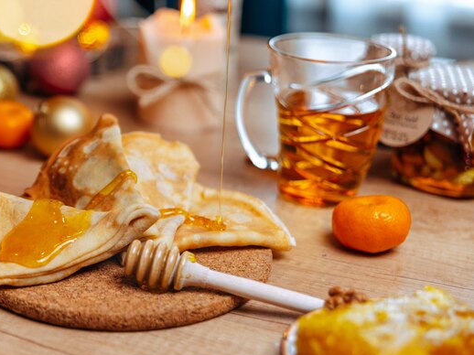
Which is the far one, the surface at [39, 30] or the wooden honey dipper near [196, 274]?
surface at [39, 30]
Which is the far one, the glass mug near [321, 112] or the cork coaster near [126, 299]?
glass mug
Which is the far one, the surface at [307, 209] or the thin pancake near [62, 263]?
surface at [307, 209]
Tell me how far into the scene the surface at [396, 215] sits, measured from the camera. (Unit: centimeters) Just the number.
70.3
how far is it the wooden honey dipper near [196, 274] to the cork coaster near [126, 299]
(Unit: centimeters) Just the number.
4.5
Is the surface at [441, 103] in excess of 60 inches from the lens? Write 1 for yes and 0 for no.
0
